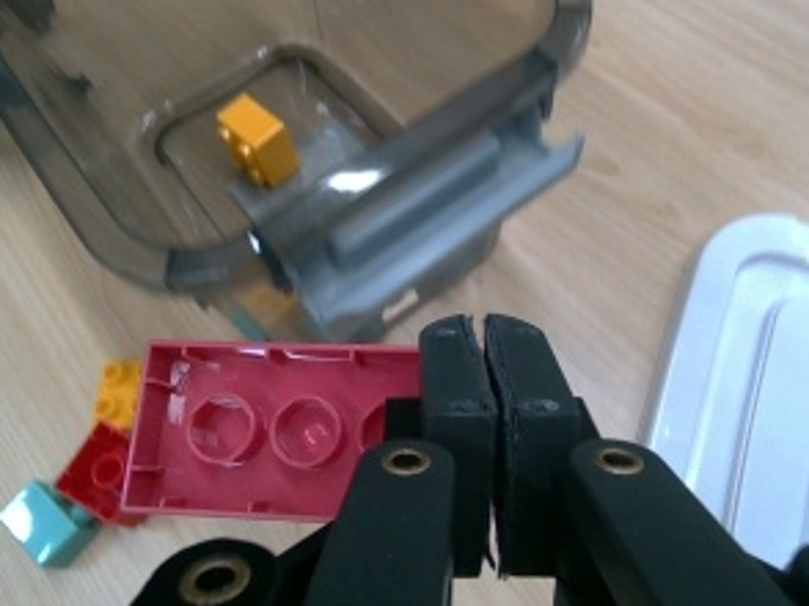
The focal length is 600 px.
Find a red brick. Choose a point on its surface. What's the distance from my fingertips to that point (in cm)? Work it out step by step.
Where the fingertips would meet: pixel (475, 365), depth ≈ 11.2 cm
Red brick: pixel (262, 431), depth ≈ 10.9 cm
Forward = object depth - fingertip depth = 10.9 - 11.2 = -0.3 cm
Right of the fingertips ≈ -3.9 cm
Down from the fingertips ≈ 1.2 cm
Distance = sqrt(forward^2 + right^2 + down^2) = sqrt((-0.3)^2 + (-3.9)^2 + 1.2^2) = 4.1 cm
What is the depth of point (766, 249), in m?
0.27
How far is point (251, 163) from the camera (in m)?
0.30
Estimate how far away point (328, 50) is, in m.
0.35
